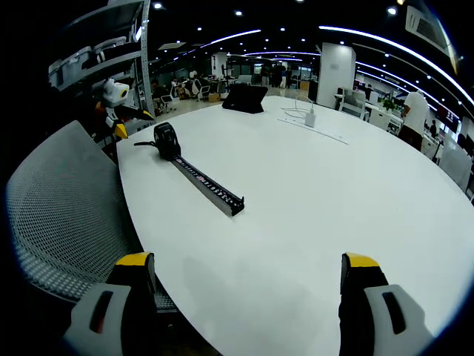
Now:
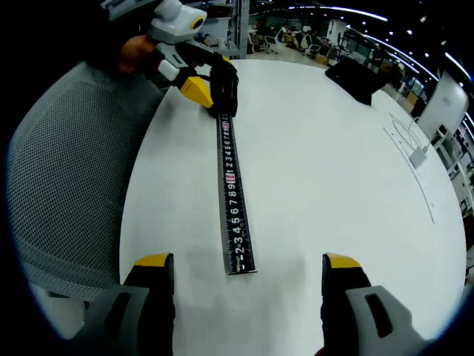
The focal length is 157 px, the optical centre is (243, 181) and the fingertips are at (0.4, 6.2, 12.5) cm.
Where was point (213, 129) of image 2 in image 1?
[172, 167]
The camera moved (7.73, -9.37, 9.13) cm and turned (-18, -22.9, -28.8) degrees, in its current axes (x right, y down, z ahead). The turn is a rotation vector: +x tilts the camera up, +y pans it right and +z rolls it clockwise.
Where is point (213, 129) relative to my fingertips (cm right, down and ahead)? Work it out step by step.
Same point in image 1: (172, 167)
Lens distortion: too large to triangulate
Depth ≈ 23.8 cm
Right of the camera ≈ -4.7 cm
Down from the camera ≈ -8.3 cm
Offset = (right, down, depth) - fingertips = (-4.7, -8.3, 23.8) - (0.4, 6.2, 12.5) = (-5.1, -14.5, 11.3) cm
If I closed now, would that point be between the fingertips? no
